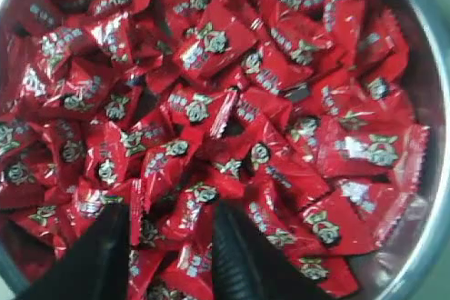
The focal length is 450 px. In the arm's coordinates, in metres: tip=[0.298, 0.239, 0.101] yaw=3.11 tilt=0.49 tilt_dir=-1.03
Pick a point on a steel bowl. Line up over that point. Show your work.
Steel bowl: pixel (392, 272)
Going straight down, the gripper lands at: (223, 193)
Gap right in the image ≈ 0.070 m
Gap up in the image ≈ -0.027 m
Image right, in the arm's axes = (cos(yaw), sin(yaw)) = (cos(3.11), sin(3.11)) = (-1.000, 0.032)
Image up, in the arm's axes = (-sin(yaw), cos(yaw)) = (-0.032, -1.000)
Move = gap right · image right + gap up · image up = 0.070 · (-1.000, 0.032) + (-0.027) · (-0.032, -1.000) = (-0.069, 0.029) m
Target = tip + move = (0.298, 0.239) + (-0.069, 0.029) = (0.229, 0.268) m
Distance to move = √((-0.069)² + 0.029²) = 0.075 m
Lined up already (within 0.02 m)? 0.075 ≥ 0.02, so no
